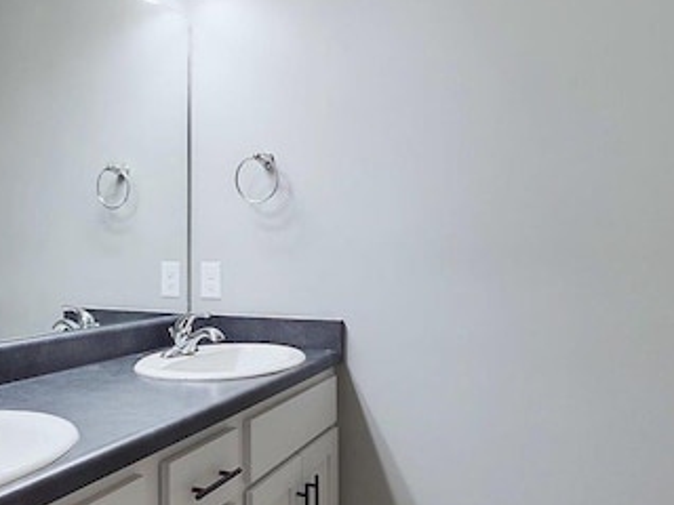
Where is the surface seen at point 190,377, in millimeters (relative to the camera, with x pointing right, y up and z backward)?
(-343, -290, -1378)

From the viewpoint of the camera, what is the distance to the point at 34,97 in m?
1.51

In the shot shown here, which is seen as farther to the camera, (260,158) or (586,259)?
(260,158)

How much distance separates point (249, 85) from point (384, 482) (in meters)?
1.31

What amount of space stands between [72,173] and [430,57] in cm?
106

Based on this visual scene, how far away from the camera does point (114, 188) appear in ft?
5.83

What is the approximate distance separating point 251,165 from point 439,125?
1.98 feet

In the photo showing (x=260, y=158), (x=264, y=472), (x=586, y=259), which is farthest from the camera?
(x=260, y=158)

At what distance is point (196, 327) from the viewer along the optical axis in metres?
1.95

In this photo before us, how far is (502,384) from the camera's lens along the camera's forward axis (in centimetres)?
169

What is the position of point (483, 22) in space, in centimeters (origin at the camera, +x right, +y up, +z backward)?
(40, 64, -172)

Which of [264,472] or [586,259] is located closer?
[264,472]

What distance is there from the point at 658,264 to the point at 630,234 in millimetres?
95

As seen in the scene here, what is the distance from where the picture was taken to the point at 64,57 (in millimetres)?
1621

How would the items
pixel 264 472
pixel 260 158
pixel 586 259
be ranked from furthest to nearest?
pixel 260 158 > pixel 586 259 > pixel 264 472

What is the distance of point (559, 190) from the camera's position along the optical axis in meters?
1.65

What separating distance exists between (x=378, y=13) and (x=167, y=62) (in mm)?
705

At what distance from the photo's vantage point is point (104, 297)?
1749 mm

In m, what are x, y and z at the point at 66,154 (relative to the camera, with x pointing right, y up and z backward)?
(-0.75, 0.27, -1.61)

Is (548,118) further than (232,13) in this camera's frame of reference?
No

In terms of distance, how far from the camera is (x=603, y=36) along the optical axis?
1621 millimetres

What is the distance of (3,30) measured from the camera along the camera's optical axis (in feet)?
4.68

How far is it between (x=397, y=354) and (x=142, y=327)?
78 cm
